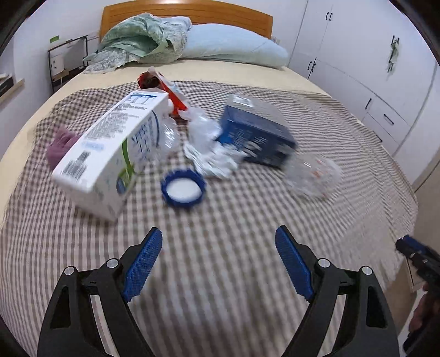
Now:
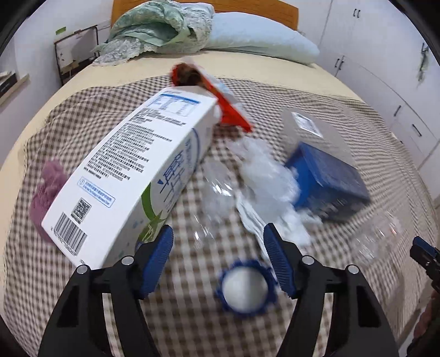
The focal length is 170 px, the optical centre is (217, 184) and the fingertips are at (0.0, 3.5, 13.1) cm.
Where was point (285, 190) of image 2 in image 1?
[211, 130]
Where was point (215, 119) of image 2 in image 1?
[169, 108]
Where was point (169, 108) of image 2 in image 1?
[136, 101]
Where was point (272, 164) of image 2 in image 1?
[204, 118]
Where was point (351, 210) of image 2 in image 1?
[280, 153]
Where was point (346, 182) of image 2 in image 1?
[263, 126]
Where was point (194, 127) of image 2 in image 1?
[152, 109]
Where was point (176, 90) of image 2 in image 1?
[141, 91]
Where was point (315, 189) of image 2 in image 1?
[231, 126]
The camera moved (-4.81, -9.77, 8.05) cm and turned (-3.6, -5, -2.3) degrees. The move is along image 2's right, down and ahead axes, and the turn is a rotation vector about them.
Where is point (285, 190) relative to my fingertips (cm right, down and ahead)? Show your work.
Same point in image 1: (211, 130)
Lens distortion: small
Without the rotation = (211, 130) rotated by (3.6, 5, 2.3) degrees = (228, 118)
Parallax in y = 118 - 190 = -72 px
Pixels from centre = 118 - 184 = -66 px
Depth = (focal length · move down - pixels from centre · move ahead) / parallax = (170 · (-9.77) - (-66) · 8.05) / (-72) = (-1660.9 - (-531.3)) / (-72) = -1129.6 / (-72) = 15.7 cm
Right of the camera ≈ 6.7 cm
Down from the camera ≈ 0.5 cm
Offset = (right, down, depth) - fingertips = (6.7, 0.5, 15.7) - (0.0, 3.5, 13.1) = (6.7, -3.0, 2.6) cm
Would closing now pinch that exact spot? no
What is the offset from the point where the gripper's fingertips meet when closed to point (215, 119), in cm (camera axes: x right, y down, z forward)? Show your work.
Same point in image 1: (169, 108)
Lens distortion: too large to triangulate
Depth ≈ 18.1 cm
Right of the camera ≈ -0.3 cm
Down from the camera ≈ -7.4 cm
Offset = (right, down, depth) - fingertips = (-0.3, -7.4, 18.1) - (0.0, 3.5, 13.1) = (-0.3, -10.9, 5.0) cm
Would closing now pinch that exact spot? no
